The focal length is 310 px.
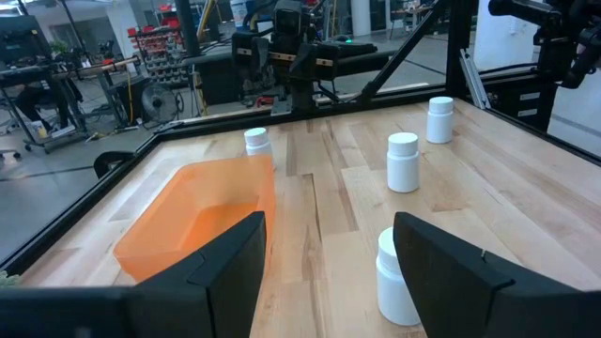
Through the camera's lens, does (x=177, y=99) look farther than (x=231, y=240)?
Yes

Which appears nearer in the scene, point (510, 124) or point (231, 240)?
point (231, 240)

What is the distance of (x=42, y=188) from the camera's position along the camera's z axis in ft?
7.375

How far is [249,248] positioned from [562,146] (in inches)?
20.11

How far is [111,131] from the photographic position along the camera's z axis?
3109mm

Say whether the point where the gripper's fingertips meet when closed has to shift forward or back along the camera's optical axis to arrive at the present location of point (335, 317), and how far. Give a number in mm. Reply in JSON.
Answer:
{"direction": "forward", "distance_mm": 136}

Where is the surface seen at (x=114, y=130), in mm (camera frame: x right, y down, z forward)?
(-1950, -427, 3110)

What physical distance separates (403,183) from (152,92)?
3.063 m

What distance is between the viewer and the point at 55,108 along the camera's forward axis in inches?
121.90

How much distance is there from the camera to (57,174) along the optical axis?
7.978ft

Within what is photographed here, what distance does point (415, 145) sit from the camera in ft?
1.175

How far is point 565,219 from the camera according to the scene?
299 mm

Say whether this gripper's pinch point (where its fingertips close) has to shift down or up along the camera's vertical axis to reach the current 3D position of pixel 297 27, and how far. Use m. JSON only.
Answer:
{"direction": "up", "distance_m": 0.251}

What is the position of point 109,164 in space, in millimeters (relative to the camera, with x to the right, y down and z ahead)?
(-375, -15, 584)

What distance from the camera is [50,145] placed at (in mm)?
3052

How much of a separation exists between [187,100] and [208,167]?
3.102 meters

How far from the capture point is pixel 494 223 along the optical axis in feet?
1.011

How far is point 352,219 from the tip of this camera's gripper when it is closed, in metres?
0.243

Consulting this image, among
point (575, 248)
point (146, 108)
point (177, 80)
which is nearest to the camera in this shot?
point (575, 248)

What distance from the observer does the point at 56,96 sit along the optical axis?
2.984 m

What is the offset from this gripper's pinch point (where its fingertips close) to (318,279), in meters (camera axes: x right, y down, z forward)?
(0.004, 0.079, 0.170)

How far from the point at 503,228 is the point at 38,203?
2667 millimetres

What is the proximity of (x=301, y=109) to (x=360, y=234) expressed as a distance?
16.38 inches

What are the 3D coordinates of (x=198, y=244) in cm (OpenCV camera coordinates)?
(-12.0, 8.3, 34.7)

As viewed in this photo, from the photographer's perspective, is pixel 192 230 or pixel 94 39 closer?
pixel 192 230

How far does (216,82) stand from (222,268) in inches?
38.81

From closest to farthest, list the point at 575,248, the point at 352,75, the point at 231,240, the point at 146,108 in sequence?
the point at 231,240
the point at 575,248
the point at 352,75
the point at 146,108
